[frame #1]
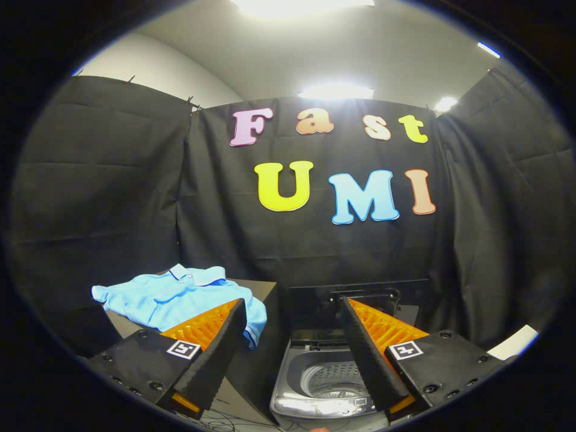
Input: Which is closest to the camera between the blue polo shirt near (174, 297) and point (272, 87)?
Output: the blue polo shirt near (174, 297)
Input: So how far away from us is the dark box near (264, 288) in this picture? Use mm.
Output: 442 millimetres
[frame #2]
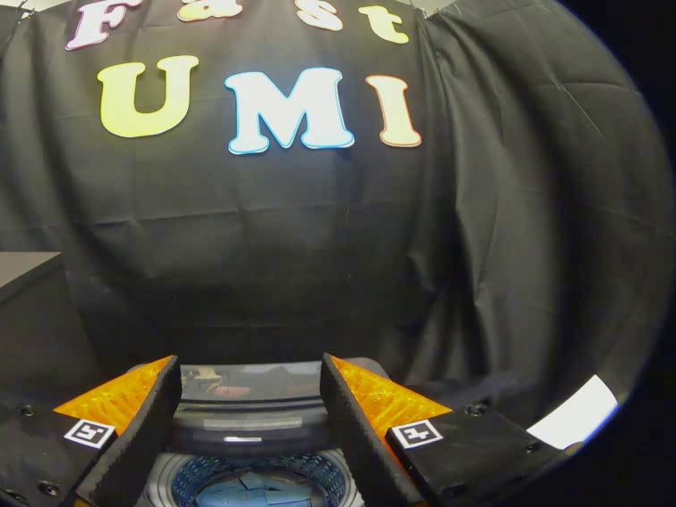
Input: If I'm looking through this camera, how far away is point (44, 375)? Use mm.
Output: 145 millimetres
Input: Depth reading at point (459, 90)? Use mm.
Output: 848 millimetres
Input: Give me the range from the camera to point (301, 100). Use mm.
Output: 721 millimetres
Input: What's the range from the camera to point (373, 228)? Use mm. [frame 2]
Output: 881 millimetres
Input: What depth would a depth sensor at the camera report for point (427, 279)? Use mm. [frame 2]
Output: 1009 millimetres
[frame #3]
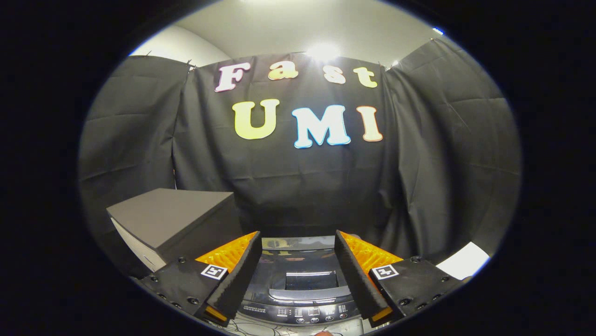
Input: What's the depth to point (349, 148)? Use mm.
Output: 921 millimetres
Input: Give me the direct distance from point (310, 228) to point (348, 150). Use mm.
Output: 641 millimetres
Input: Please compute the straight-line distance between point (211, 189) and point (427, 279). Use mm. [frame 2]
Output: 783 millimetres
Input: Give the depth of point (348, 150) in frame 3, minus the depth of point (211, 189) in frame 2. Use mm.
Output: 206 millimetres
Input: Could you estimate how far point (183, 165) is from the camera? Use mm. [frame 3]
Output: 826 millimetres
